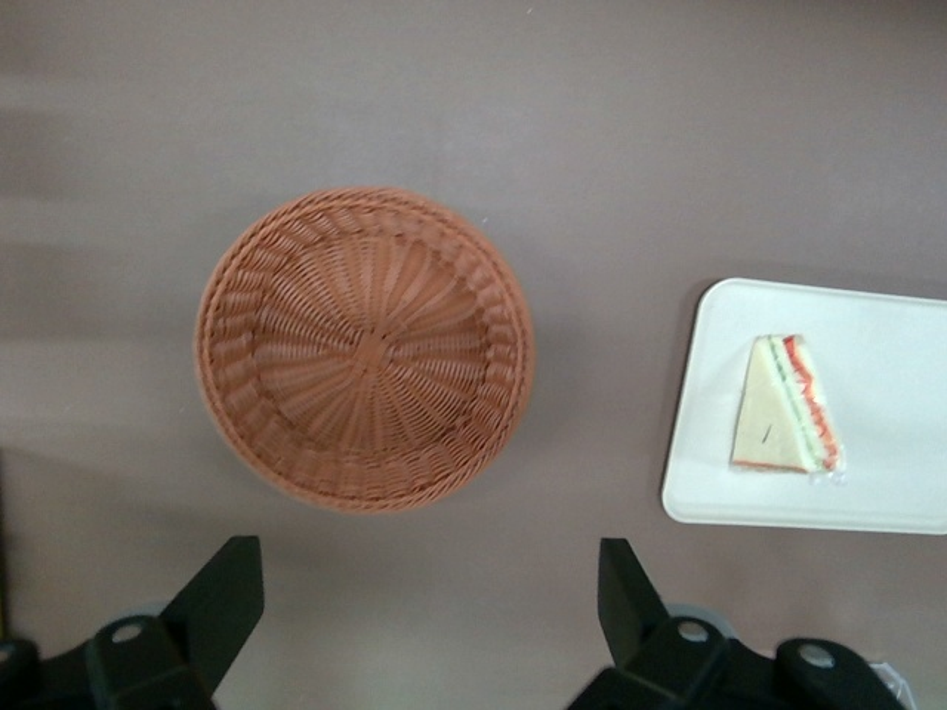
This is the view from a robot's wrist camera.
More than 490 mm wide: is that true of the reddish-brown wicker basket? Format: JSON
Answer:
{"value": false}
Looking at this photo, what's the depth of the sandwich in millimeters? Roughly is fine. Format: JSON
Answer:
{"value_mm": 540}
